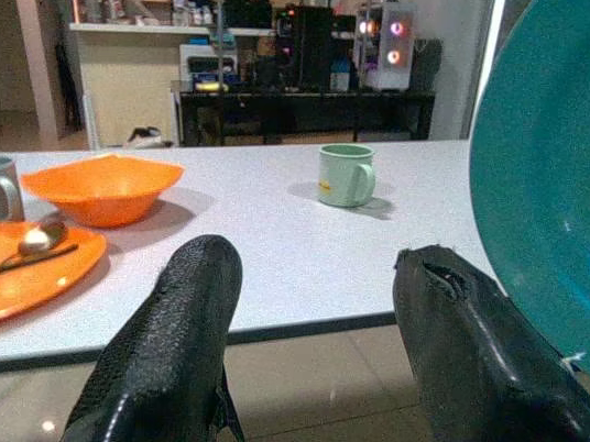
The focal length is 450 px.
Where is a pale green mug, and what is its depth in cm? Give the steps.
Location: (347, 173)
Edge pixels: (319, 175), (374, 175)
Apparent size = 374 - 319 = 55 px
True size ≈ 7.9 cm
Distance = focal length × true size / apparent size = 450 × 7.9 / 55 = 64.6 cm
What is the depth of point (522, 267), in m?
0.19
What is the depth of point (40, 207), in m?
0.58
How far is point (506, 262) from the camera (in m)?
0.20
